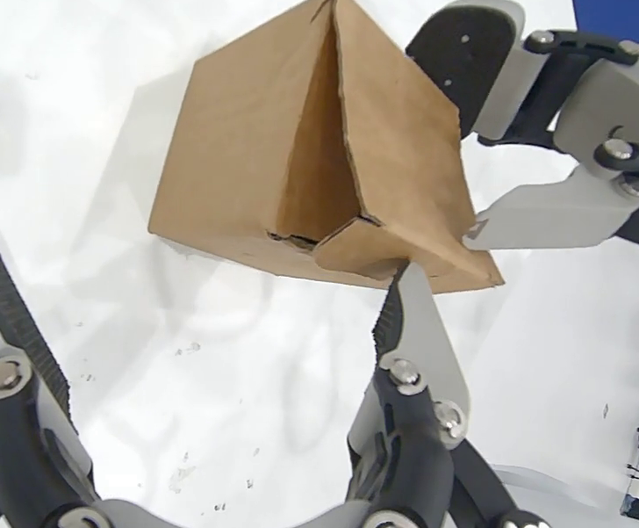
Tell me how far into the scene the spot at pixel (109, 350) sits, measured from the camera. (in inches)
6.4

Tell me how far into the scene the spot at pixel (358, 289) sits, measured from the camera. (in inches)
11.1

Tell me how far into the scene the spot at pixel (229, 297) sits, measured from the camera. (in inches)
8.1

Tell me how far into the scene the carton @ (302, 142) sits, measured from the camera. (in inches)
4.6

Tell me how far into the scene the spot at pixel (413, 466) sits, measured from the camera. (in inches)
3.1

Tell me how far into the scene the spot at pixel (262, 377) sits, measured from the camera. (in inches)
9.0

